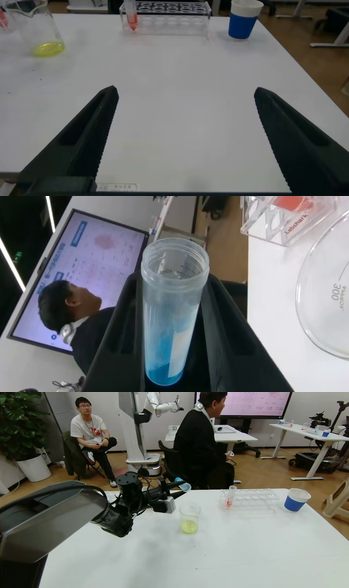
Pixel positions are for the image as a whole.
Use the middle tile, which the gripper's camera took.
Input: distance from camera to the spot at x=37, y=326?
Options: 4.28 meters | 2.53 meters
Output: 2.53 meters
Input: The spot at x=184, y=206 or the spot at x=135, y=240: which one is nearer the camera?
Options: the spot at x=184, y=206 | the spot at x=135, y=240
Output: the spot at x=135, y=240
Input: From the camera's point of view, is the spot at x=36, y=352 or the spot at x=346, y=300 farther away?
Options: the spot at x=36, y=352 | the spot at x=346, y=300
Output: the spot at x=36, y=352
Input: Which is more close to camera, the spot at x=332, y=351 or the spot at x=301, y=226?
Options: the spot at x=301, y=226 | the spot at x=332, y=351
Output: the spot at x=332, y=351
